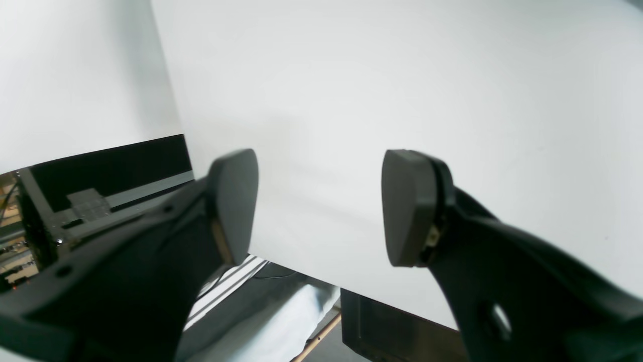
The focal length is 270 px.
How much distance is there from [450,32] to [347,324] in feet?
2.327

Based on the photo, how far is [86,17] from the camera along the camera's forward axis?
0.391 m

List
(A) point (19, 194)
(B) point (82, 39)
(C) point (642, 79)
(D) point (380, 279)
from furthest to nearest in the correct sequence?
(A) point (19, 194) → (B) point (82, 39) → (D) point (380, 279) → (C) point (642, 79)

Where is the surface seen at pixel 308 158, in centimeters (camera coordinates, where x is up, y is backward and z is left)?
(2.5, -26.4, 1.8)

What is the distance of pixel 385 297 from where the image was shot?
10.27 inches

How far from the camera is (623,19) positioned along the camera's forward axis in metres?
0.123

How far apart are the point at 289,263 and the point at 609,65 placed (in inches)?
12.42

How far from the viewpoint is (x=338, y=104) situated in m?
0.225

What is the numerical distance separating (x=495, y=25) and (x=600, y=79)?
2.31 inches

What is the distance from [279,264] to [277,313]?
35.8 cm

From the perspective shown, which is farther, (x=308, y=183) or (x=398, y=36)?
(x=308, y=183)

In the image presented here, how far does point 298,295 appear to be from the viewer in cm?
70.4

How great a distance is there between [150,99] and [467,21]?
0.526 metres

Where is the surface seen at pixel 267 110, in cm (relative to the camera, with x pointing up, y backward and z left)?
(7.4, -27.4, 6.0)

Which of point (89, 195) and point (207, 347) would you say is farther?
point (89, 195)

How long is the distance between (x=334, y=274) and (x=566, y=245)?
19.7 centimetres

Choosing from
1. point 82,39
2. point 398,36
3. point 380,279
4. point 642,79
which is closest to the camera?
point 642,79

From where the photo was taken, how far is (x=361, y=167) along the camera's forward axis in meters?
0.231

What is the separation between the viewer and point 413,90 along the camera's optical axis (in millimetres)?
187

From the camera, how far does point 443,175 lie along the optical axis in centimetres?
8.0

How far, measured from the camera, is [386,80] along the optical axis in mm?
196

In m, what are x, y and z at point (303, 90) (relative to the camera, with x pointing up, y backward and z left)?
(0.082, -0.241, 0.021)

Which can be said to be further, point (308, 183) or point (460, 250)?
point (308, 183)
